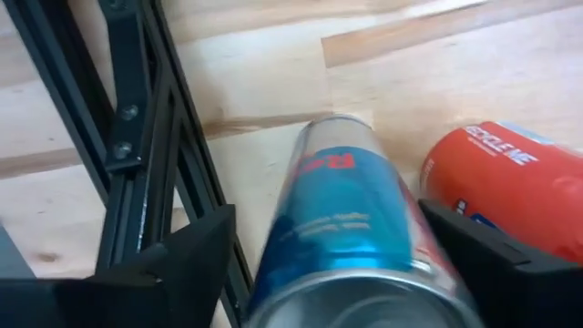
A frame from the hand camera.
After rotating this photo by 360 degrees, is the black frame rail at pixel [137, 137] to the right or left of the slim blue can at pixel [351, 227]?
=> left
Suppose the red can at pixel [510, 182] is dragged straight away from the slim blue can at pixel [351, 227]. Which way does it move in the camera's view, right or left?
=> right
Would a small leftward shift of the gripper, as seen by the wrist camera, take it away from or toward the black frame rail at pixel [137, 137]?
=> toward
If this photo were flipped upside down, would the slim blue can at pixel [351, 227] appear below the black frame rail at pixel [137, 137]?
=> no
If this were one lens of a stereo pair, which would show the smaller disparity between left and right images: the black frame rail at pixel [137, 137] or the slim blue can at pixel [351, 227]?
=> the black frame rail
